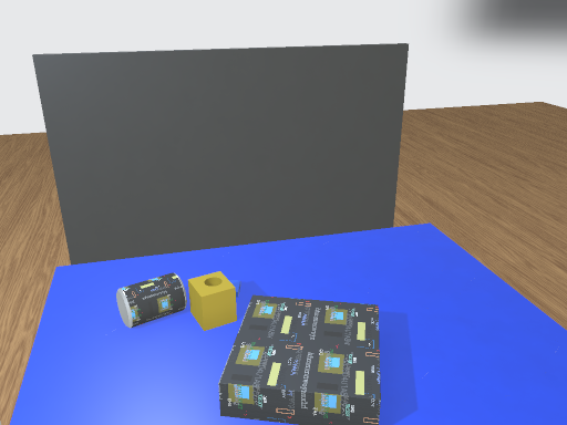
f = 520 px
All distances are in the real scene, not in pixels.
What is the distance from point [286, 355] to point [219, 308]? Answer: Approx. 20 cm.
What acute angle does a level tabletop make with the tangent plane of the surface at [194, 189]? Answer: Approx. 90 deg.
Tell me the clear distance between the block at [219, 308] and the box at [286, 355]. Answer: Approx. 3 cm.
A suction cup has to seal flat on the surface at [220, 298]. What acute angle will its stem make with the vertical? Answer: Approx. 89 deg.
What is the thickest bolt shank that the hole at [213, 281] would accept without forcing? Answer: Approx. 3 cm.
